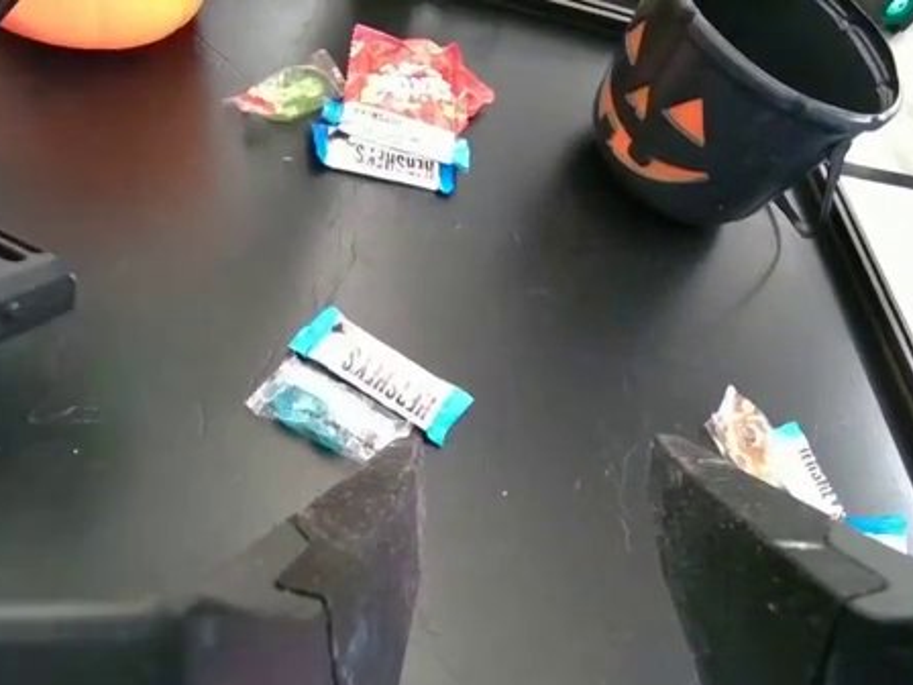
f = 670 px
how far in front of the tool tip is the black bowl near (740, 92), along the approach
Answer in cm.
30.7 cm
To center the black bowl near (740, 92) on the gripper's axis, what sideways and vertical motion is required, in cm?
14.1 cm right, 6.8 cm up
